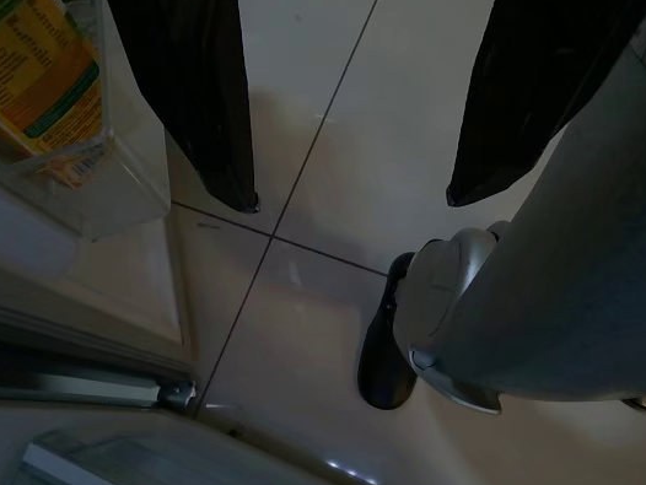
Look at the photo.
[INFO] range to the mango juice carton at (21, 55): 22.2 centimetres
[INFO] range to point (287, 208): 62.3 centimetres
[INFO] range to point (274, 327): 58.1 centimetres
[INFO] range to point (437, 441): 54.0 centimetres
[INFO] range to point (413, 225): 60.8 centimetres
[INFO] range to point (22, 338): 27.1 centimetres
